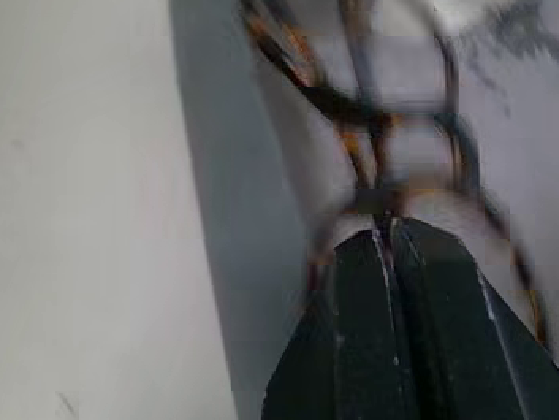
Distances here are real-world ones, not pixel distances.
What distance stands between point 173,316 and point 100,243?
0.023 m

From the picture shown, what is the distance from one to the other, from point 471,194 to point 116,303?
8.0 centimetres

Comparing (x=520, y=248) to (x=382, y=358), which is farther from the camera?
(x=520, y=248)

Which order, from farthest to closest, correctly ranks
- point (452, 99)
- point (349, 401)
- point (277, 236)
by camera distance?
point (452, 99)
point (277, 236)
point (349, 401)

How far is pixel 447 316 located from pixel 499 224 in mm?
74

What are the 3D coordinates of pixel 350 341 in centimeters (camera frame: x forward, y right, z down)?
(6.6, 0.8, 1.4)

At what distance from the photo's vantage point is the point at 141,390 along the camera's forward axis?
0.124 meters

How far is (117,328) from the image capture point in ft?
0.422

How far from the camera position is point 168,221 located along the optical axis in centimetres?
14.0

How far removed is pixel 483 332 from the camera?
0.211ft

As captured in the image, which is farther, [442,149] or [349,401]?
[442,149]

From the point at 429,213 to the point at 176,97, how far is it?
0.068 meters

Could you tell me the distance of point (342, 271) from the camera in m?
0.076

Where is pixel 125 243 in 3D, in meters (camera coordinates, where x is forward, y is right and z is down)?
(0.137, -0.033, 0.007)

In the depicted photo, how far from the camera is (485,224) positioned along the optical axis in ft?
0.434

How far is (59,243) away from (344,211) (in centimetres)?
6.1

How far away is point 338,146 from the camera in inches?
5.54

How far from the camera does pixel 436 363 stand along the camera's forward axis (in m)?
0.063

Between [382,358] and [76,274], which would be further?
[76,274]

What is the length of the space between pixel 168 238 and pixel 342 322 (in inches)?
3.02

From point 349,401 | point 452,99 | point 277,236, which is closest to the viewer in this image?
point 349,401

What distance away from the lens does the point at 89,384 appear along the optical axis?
12.3 centimetres

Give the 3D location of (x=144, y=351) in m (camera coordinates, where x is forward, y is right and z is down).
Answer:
(0.127, -0.027, 0.028)
